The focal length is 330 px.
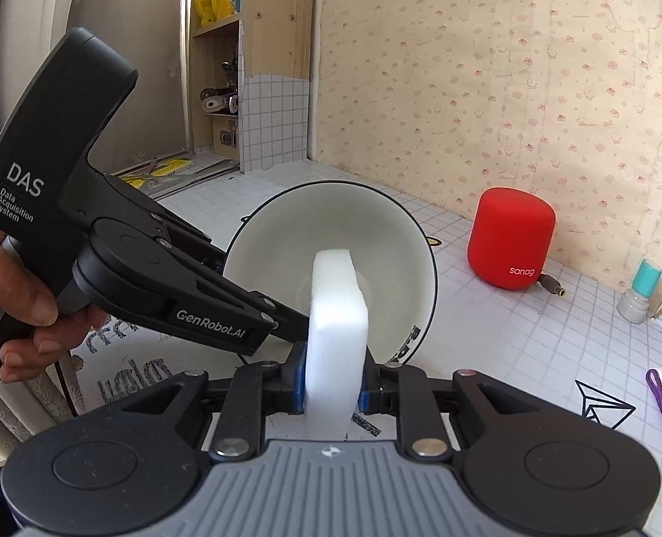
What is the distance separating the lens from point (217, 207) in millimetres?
398

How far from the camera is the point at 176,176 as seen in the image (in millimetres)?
491

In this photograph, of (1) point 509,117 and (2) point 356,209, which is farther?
(1) point 509,117

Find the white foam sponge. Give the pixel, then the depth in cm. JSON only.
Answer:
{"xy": [337, 331], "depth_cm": 9.2}

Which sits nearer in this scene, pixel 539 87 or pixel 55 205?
pixel 55 205

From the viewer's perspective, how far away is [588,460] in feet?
0.138

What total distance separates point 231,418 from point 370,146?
0.484 meters

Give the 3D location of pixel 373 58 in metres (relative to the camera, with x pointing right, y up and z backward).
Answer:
(0.060, 0.299, -0.411)

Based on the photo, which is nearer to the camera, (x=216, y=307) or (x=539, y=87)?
(x=216, y=307)

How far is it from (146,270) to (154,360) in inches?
4.94

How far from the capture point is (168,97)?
547mm

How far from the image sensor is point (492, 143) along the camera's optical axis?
0.350 metres

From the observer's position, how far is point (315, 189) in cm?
16.3

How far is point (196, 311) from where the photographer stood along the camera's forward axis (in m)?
0.113

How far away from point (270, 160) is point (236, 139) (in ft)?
0.286

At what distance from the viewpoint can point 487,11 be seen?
0.271m

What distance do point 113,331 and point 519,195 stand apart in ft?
1.182

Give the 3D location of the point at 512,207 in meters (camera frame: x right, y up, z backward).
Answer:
(0.154, 0.052, -0.254)
